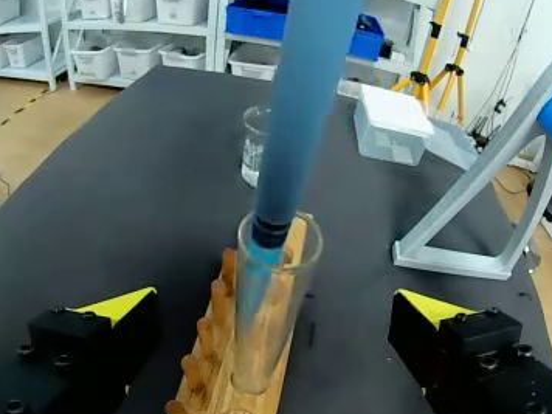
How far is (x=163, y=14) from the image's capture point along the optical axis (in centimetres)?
157.7

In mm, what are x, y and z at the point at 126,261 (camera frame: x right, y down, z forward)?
(-147, 56, 297)

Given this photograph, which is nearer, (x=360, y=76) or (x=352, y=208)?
(x=352, y=208)

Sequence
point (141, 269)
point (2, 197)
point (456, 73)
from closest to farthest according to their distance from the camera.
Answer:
1. point (141, 269)
2. point (2, 197)
3. point (456, 73)

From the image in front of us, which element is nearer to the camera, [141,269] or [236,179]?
[141,269]

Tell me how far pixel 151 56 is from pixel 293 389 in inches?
82.37

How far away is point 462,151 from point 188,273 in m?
0.467

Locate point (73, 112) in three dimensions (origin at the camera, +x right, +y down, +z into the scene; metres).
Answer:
(-1.361, -0.604, 1.823)

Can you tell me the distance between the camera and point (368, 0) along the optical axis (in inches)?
70.78

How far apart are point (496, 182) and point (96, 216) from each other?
2.373 metres

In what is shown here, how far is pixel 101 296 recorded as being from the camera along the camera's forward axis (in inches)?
10.39

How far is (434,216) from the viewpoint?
29.6cm

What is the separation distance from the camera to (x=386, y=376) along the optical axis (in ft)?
0.805

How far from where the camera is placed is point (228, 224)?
35.3 cm

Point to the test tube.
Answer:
[276,298]

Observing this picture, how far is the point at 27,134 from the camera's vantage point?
1.609m

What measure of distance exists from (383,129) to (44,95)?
2.560 metres

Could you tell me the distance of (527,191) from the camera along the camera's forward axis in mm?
1305
